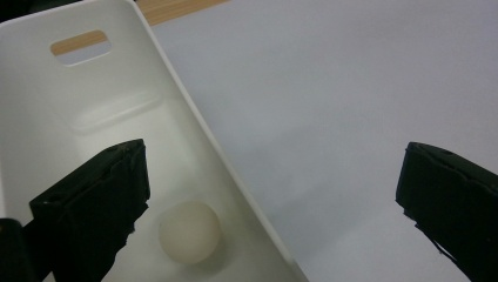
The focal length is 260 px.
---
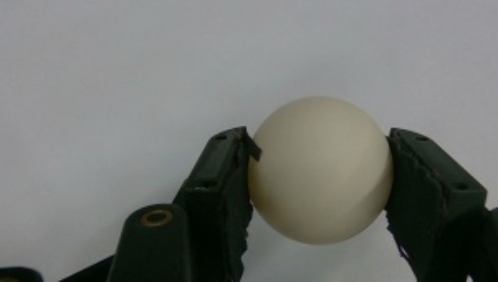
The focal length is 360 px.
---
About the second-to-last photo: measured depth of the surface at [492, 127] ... 24.7 centimeters
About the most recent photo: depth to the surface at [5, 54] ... 21.5 centimeters
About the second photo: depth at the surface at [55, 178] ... 18.4 centimeters
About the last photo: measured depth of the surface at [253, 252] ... 16.4 centimeters
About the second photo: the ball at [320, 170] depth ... 7.6 centimeters
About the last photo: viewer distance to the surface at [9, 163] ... 18.8 centimeters
